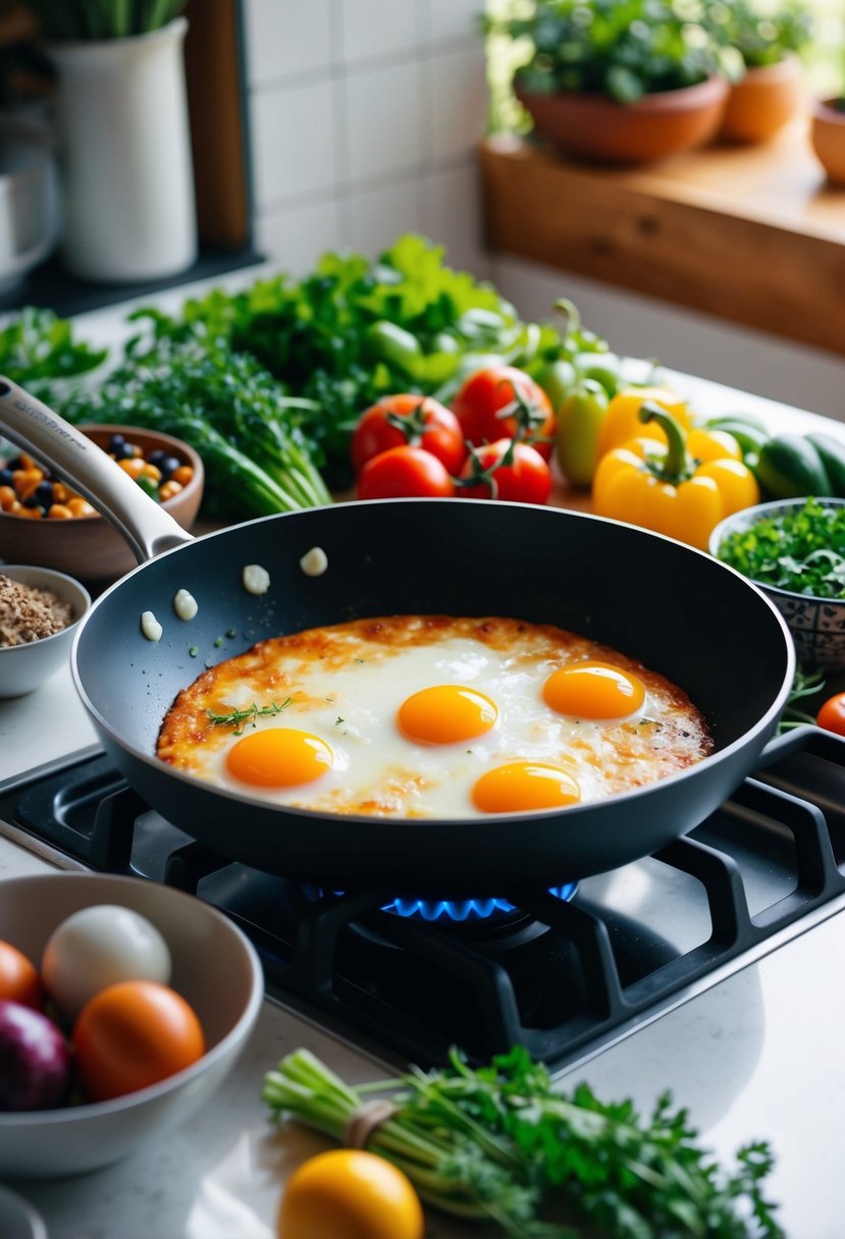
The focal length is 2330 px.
In the real world, the longest dimension of the white vase is about 0.19 m.
Taking depth into account, the white vase at pixel column 125, row 156 and the yellow bell pepper at pixel column 674, row 481 are 0.66 m apart.
To grasp the yellow bell pepper at pixel column 674, row 481, the gripper must open about 0.09 m.
